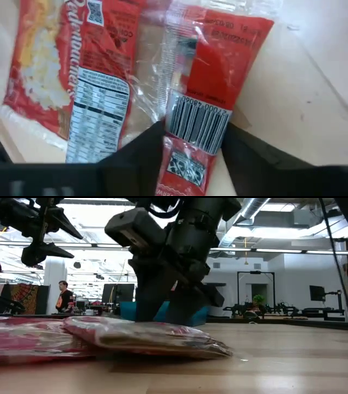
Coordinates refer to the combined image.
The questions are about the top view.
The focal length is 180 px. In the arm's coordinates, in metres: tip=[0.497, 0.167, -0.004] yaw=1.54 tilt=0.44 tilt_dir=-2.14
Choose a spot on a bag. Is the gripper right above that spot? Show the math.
Bag: at (81, 75)
Going straight down, the gripper lands at: (191, 128)
Offset right in the picture ≈ -0.067 m
Offset up in the picture ≈ 0.032 m
Picture right, in the arm's axes = (cos(yaw), sin(yaw)) = (cos(1.54), sin(1.54)) = (0.031, 1.000)
Picture up, in the arm's axes = (-sin(yaw), cos(yaw)) = (-1.000, 0.031)
Move = offset right × picture right + offset up × picture up = -0.067 × (0.031, 1.000) + 0.032 × (-1.000, 0.031) = (-0.034, -0.066) m
Goal = tip + move = (0.497, 0.167) + (-0.034, -0.066) = (0.463, 0.101) m
Length of the move = √((-0.034)² + (-0.066)²) = 0.074 m
Lined up (within 0.02 m)? 0.074 ≥ 0.02, so no
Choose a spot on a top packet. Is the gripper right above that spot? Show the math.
Top packet: at (204, 92)
Going straight down, the gripper lands at: (191, 128)
Offset right in the picture ≈ 0.011 m
Offset up in the picture ≈ 0.024 m
Picture right, in the arm's axes = (cos(yaw), sin(yaw)) = (cos(1.54), sin(1.54)) = (0.031, 1.000)
Picture up, in the arm's axes = (-sin(yaw), cos(yaw)) = (-1.000, 0.031)
Move = offset right × picture right + offset up × picture up = 0.011 × (0.031, 1.000) + 0.024 × (-1.000, 0.031) = (-0.024, 0.012) m
Goal = tip + move = (0.497, 0.167) + (-0.024, 0.012) = (0.473, 0.179) m
Length of the move = √((-0.024)² + 0.012²) = 0.027 m
Lined up (within 0.02 m)? 0.027 ≥ 0.02, so no
